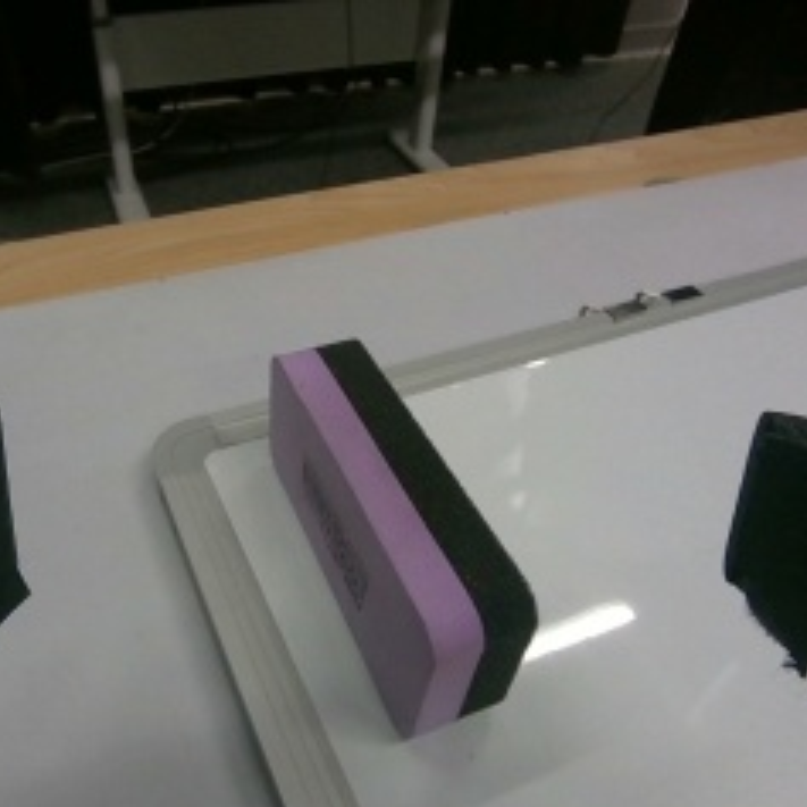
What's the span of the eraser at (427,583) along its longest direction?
10.8 centimeters

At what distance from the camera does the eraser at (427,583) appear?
16.5 centimeters

